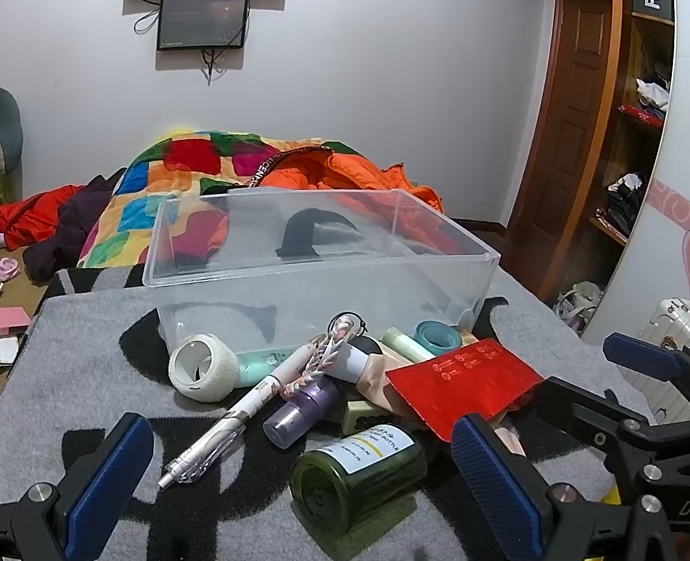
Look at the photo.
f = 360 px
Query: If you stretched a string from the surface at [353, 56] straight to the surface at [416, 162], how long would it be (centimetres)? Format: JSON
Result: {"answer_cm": 75.0}
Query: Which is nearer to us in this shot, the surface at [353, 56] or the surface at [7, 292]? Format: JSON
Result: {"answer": "surface at [7, 292]"}
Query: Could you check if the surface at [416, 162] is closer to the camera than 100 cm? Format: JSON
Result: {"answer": false}
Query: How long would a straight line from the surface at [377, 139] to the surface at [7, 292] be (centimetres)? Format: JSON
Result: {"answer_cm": 186.7}
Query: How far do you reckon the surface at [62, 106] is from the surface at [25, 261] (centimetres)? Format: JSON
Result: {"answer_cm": 110.1}
